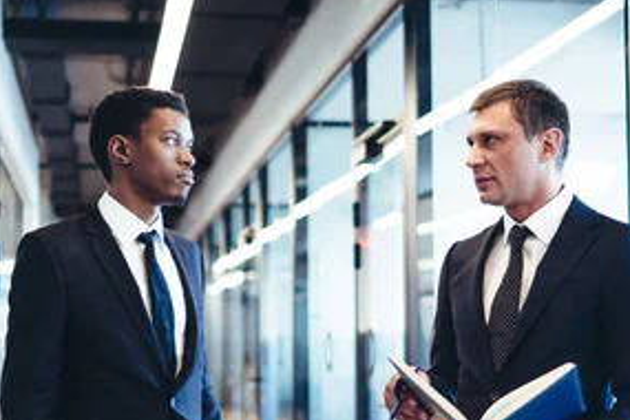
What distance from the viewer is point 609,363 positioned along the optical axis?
1.99 meters

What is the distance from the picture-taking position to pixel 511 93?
218 cm

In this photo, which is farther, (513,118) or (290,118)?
(290,118)

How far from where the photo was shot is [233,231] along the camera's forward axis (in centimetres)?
998

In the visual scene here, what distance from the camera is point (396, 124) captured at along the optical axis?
14.3 feet

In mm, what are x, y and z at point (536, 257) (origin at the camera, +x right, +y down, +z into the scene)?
(414, 90, 2116)

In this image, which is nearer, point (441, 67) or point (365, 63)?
point (441, 67)

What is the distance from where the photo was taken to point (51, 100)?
9.22 meters

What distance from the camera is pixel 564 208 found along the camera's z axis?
6.93 feet

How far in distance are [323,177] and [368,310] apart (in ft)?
3.93

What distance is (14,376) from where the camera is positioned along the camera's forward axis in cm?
205

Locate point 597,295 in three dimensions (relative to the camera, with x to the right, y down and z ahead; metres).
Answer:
(0.49, 0.15, 1.97)

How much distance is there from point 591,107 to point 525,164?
0.99m

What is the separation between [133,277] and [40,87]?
22.5 feet

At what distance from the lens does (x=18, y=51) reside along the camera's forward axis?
709cm

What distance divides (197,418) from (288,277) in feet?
15.6

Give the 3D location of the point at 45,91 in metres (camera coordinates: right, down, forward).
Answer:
(-2.14, -0.94, 8.85)

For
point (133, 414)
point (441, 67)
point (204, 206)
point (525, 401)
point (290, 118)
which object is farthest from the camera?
point (204, 206)

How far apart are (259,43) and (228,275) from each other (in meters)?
4.19

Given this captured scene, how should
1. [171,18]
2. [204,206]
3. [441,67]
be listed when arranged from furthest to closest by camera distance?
[204,206] → [171,18] → [441,67]

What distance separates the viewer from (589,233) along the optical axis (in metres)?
2.02

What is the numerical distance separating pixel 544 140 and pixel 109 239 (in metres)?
0.87

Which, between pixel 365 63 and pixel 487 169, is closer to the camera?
pixel 487 169
